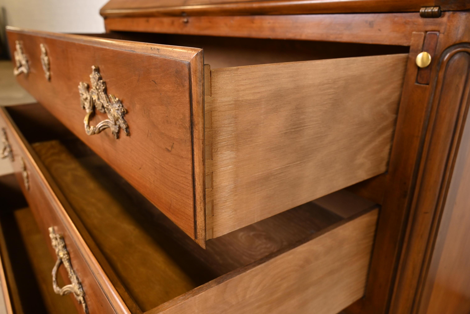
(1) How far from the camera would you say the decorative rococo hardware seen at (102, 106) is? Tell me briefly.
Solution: 0.723 metres or so.
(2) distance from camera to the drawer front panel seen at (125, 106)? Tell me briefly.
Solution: Maybe 0.659 metres.
